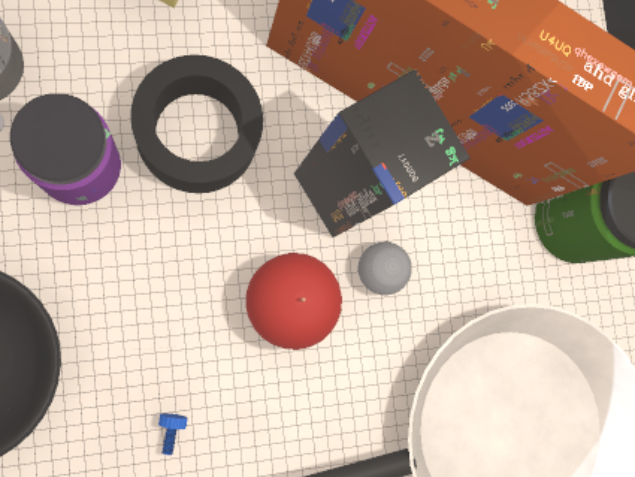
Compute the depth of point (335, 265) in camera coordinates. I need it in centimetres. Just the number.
59.5
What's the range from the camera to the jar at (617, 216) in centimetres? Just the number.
52.9
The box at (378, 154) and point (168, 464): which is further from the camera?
point (168, 464)
